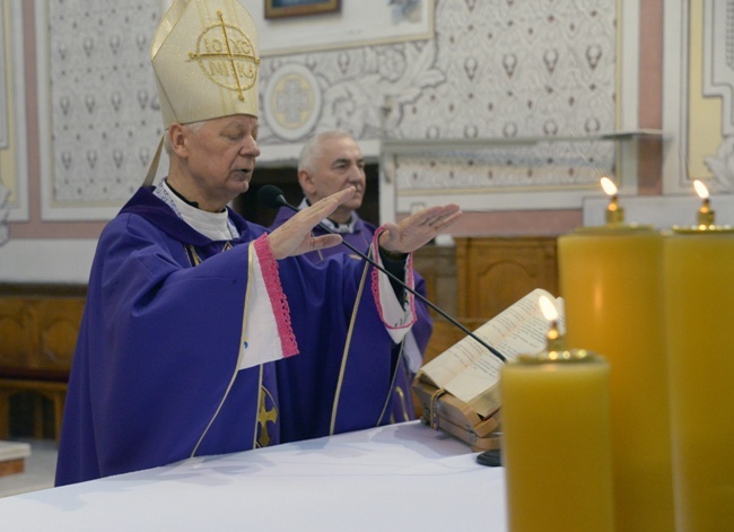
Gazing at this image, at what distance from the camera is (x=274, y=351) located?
83.7 inches

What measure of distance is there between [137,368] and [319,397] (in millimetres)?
627

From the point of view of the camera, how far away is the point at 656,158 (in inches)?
257

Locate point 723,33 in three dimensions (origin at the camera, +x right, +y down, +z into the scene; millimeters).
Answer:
(2335, -1524, 6301)

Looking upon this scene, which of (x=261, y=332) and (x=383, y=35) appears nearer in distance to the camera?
(x=261, y=332)

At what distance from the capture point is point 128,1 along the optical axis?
842cm

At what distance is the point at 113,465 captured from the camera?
228 centimetres

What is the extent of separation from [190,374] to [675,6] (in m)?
5.34

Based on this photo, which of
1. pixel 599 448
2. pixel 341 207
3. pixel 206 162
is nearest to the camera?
pixel 599 448

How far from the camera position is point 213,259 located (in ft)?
7.15

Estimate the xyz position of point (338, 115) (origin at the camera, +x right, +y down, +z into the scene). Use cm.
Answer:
(-23, -118, 753)

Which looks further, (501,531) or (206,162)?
(206,162)

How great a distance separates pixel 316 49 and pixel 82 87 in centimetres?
241

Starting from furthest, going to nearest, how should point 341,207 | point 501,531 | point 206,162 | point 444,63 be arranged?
point 444,63, point 341,207, point 206,162, point 501,531

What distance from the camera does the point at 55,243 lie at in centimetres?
888

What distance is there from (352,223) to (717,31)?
10.5ft

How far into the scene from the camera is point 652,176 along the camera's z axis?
6555 millimetres

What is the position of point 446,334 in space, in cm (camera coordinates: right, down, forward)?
(52, 45, 628)

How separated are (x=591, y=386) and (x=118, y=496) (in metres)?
1.14

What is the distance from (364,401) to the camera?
2498mm

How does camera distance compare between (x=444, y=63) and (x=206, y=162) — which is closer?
(x=206, y=162)

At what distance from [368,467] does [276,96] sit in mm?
6186

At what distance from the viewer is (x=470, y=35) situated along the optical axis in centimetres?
703
